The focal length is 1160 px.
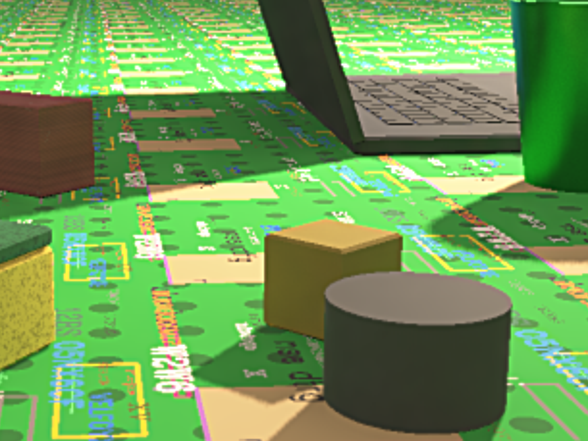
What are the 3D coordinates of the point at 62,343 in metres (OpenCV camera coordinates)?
(-0.076, 0.041, 0.376)

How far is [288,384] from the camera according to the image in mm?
348

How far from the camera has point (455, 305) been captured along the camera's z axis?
0.326 m

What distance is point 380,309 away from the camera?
32.1 cm

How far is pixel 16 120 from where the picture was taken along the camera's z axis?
597mm

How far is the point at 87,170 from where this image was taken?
0.623 metres

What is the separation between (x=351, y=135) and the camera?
72.4 centimetres

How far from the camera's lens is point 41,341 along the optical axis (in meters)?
0.366

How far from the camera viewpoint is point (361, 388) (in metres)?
0.319

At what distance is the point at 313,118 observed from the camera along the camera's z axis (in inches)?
34.93
